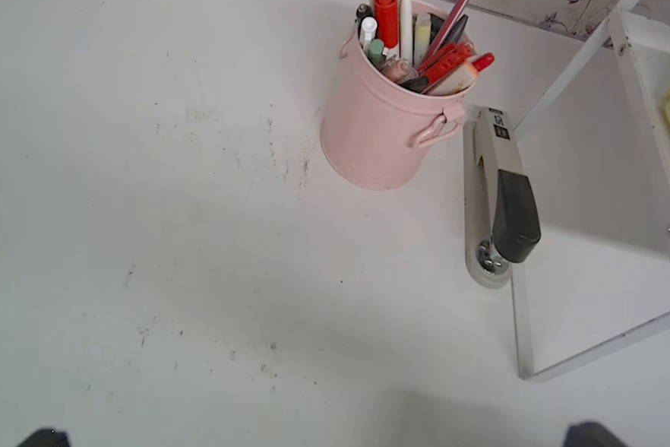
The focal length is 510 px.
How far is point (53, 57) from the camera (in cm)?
43.0
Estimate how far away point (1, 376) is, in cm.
30.4
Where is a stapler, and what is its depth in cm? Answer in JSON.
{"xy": [505, 233], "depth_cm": 37.2}
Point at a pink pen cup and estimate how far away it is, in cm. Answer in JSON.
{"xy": [383, 125], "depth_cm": 36.8}
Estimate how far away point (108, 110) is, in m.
0.414
